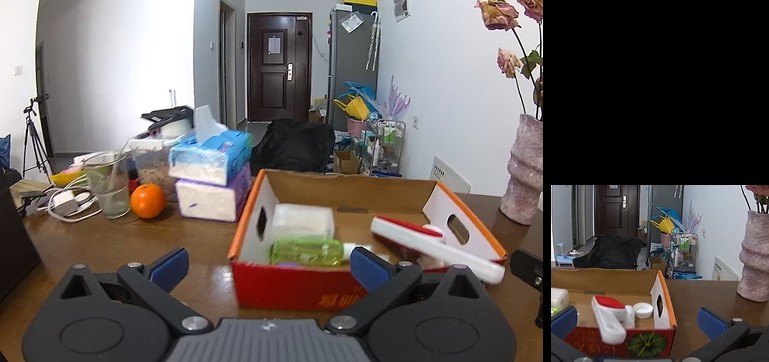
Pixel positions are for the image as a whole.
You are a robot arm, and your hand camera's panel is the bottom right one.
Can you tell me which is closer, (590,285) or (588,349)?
(588,349)

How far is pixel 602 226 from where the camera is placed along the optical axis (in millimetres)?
4462

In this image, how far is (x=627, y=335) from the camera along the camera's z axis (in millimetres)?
240

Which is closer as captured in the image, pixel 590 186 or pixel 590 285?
pixel 590 285

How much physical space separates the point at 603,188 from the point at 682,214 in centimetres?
248.2

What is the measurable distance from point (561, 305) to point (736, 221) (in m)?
1.13

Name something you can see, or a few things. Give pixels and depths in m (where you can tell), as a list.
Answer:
- brush (610, 318)
- white cap (643, 310): 0.382 m

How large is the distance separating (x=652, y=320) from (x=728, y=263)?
1031mm

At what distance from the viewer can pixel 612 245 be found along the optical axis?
5.522 feet

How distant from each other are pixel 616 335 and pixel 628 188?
4.60 meters

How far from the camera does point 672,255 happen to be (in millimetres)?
2134

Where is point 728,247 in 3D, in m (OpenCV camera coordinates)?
(0.498, -0.180, 1.267)

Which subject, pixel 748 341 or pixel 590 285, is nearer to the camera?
pixel 748 341

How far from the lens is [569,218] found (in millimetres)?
2989

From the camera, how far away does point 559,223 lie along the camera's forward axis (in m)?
2.59

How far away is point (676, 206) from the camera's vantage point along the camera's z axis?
9.293 ft

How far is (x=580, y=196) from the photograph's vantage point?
11.321 ft

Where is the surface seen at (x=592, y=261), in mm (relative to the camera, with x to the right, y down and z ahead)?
(-612, -111, 1612)
